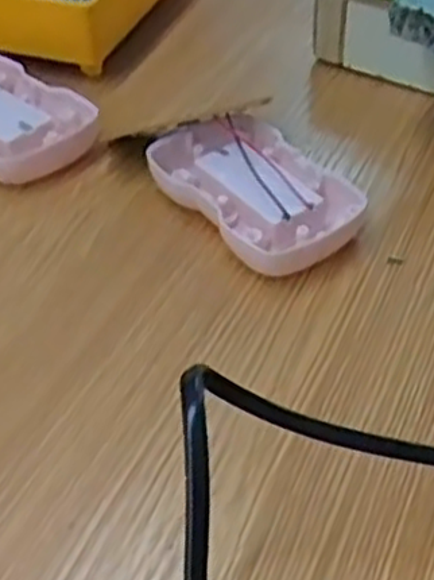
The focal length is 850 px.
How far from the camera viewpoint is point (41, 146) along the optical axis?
0.370 meters

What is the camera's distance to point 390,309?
0.998 feet

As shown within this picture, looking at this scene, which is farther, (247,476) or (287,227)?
(287,227)

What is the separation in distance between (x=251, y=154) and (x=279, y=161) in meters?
0.012

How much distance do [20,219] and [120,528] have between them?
0.151m

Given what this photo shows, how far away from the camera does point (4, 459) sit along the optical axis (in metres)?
0.262

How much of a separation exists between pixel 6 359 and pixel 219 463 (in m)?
0.082

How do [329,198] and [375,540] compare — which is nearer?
[375,540]

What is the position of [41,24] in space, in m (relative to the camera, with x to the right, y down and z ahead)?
(-0.082, -0.125, 0.415)

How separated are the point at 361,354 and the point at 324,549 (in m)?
0.076

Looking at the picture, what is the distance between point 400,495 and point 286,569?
0.134 feet

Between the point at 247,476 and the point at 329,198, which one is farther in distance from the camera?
the point at 329,198

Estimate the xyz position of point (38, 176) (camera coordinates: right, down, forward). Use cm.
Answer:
(-7.4, -4.8, 36.8)

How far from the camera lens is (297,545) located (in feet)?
0.787

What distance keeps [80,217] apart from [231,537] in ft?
0.515

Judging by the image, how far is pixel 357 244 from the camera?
33.3 centimetres

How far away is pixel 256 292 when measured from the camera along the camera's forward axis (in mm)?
314

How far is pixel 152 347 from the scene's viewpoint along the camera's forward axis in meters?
0.293

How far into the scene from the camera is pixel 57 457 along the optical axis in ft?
0.860

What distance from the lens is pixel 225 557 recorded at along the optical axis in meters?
0.238

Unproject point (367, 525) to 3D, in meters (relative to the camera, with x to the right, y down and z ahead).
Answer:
(0.043, 0.068, 0.241)
